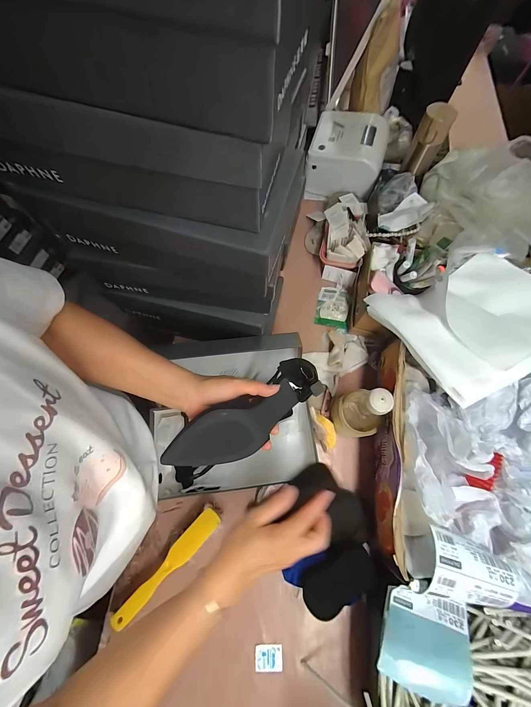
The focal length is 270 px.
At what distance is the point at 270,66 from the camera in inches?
6.05

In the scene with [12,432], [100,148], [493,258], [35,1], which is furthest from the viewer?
[493,258]

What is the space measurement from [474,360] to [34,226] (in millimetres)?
1485

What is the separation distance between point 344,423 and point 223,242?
1.321ft

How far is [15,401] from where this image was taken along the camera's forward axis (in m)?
0.202

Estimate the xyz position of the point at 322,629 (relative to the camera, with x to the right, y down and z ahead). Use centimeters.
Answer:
(10.0, 48.1, 47.8)

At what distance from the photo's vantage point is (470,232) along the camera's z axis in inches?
23.67

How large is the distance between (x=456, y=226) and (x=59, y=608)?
2.747 ft

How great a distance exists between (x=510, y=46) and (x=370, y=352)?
1775 millimetres

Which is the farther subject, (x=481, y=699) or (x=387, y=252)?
(x=387, y=252)

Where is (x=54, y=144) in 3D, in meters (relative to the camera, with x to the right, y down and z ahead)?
(-0.184, -0.183, 0.239)

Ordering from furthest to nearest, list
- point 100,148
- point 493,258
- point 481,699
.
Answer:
point 493,258
point 481,699
point 100,148

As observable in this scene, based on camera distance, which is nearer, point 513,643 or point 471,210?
point 513,643

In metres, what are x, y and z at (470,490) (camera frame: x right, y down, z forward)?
(0.305, 0.205, 0.409)

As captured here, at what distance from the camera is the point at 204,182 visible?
9.46 inches

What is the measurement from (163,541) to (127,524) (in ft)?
0.747

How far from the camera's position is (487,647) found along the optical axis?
0.373m

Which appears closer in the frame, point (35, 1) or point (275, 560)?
point (35, 1)

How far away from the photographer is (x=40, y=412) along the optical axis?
217 millimetres

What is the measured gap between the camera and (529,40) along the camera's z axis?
126.4cm

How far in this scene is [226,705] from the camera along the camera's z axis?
0.461 metres

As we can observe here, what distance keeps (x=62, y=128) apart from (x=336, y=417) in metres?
0.579

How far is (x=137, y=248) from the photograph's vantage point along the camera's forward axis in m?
0.346
